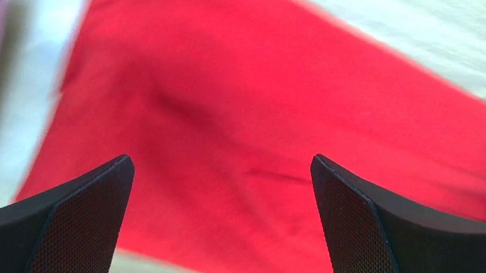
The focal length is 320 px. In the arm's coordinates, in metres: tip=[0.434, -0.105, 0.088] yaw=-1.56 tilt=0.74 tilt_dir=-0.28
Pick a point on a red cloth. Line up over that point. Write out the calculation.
Red cloth: at (203, 74)
Spot straight below the gripper: (198, 131)
Offset right in the picture: about 0.003 m
Offset up in the picture: about 0.039 m
Picture right, in the arm's axes = (cos(yaw), sin(yaw)) = (cos(-1.56), sin(-1.56)) = (0.011, -1.000)
Picture up, in the arm's axes = (-sin(yaw), cos(yaw)) = (1.000, 0.011)
Move = offset right * picture right + offset up * picture up = 0.003 * (0.011, -1.000) + 0.039 * (1.000, 0.011) = (0.039, -0.003) m
New position = tip + move = (0.434, -0.105) + (0.039, -0.003) = (0.473, -0.108) m
Distance to move = sqrt(0.039^2 + (-0.003)^2) = 0.039 m
Lined up already (within 0.02 m)? 0.039 >= 0.02, so no
